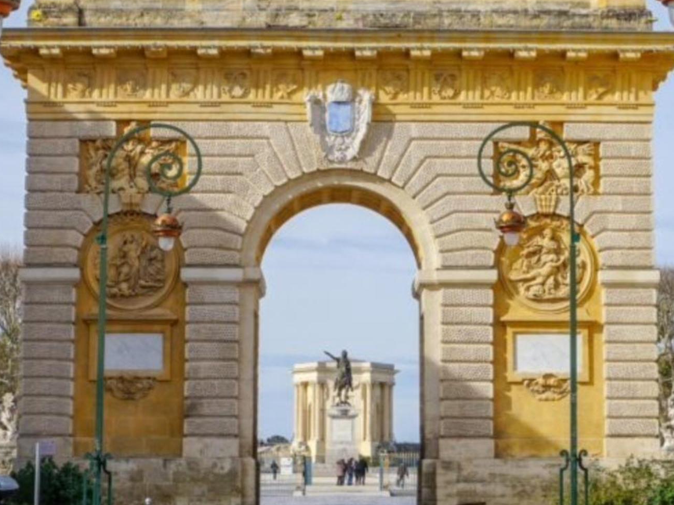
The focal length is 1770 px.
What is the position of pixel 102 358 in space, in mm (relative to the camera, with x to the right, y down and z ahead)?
(-3620, 1644, 27521)

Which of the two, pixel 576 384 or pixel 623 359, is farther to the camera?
pixel 623 359

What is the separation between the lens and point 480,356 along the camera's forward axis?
38171 mm

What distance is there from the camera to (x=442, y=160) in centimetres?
3864

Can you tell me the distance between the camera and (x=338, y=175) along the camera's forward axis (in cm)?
3873

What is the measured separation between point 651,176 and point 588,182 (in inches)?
54.9

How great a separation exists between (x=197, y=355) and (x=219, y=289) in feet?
4.95

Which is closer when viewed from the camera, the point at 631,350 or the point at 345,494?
the point at 631,350

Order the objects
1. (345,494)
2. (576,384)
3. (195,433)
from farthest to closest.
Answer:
(345,494) > (195,433) > (576,384)

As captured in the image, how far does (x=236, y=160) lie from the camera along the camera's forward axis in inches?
1524

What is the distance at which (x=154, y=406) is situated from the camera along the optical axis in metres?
38.3

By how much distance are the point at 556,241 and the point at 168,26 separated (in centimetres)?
966

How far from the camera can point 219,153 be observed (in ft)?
127

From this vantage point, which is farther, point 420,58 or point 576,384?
point 420,58

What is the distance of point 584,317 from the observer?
38.5 metres

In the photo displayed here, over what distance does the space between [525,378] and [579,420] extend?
145 centimetres

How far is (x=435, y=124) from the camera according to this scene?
38655 mm

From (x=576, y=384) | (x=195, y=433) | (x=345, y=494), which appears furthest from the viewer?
(x=345, y=494)

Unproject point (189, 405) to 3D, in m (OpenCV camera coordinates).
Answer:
(-3.15, 3.27, 38.04)

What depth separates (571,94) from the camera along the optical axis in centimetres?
3867

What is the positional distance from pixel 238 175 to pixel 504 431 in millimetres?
8011

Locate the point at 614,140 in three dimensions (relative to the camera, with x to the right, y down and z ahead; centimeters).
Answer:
(606, -244, 3858)

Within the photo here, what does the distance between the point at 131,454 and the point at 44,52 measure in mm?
8831
